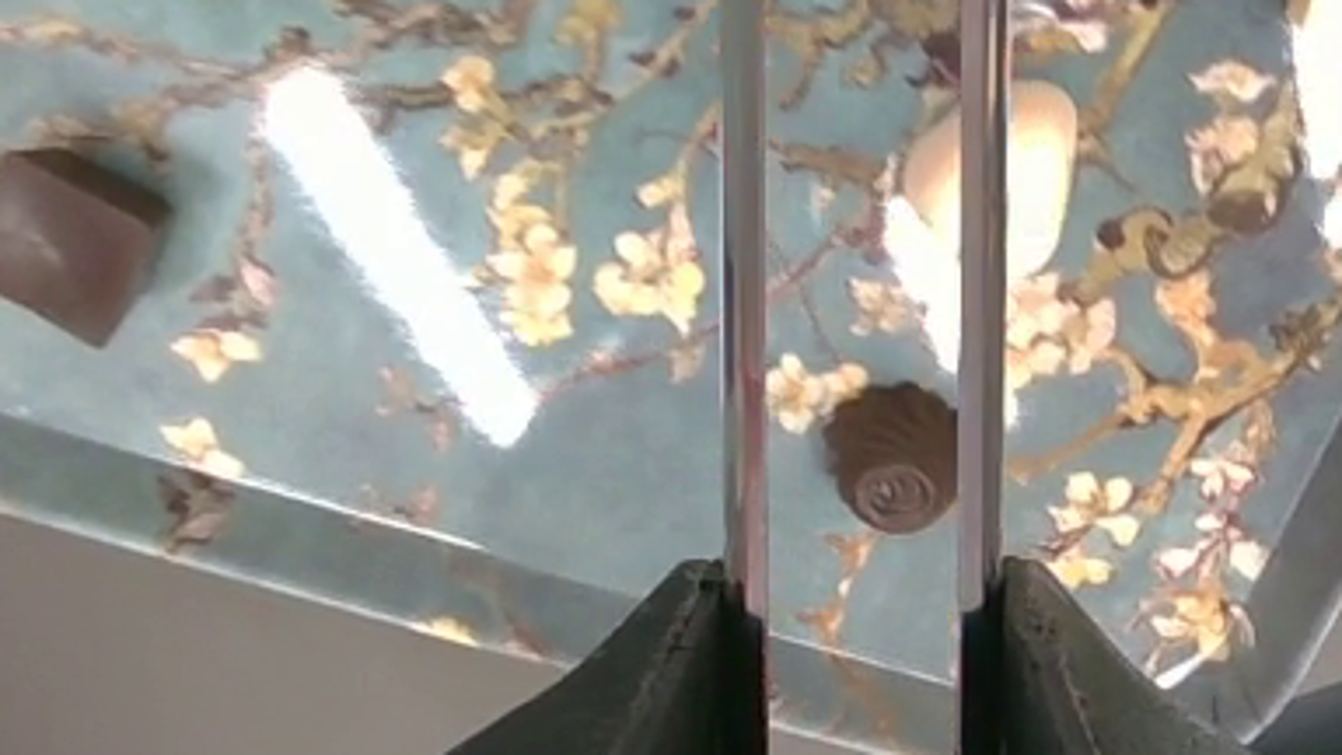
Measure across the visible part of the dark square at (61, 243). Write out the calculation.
Actual span: about 3.0 cm
Opposite edges: (26, 309), (106, 161)
Apparent span = sqrt((106 - 26)^2 + (309 - 161)^2) = 168 px
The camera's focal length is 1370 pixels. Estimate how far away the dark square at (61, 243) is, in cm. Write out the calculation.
Distance = focal length * actual span / apparent span = 1370 * 3.0 / 168 = 24.5 cm
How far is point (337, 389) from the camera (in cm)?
26.6
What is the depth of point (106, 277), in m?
0.239
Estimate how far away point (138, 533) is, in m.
0.264
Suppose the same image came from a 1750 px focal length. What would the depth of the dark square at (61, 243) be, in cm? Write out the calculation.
Distance = focal length * actual span / apparent span = 1750 * 3.0 / 168 = 31.2 cm
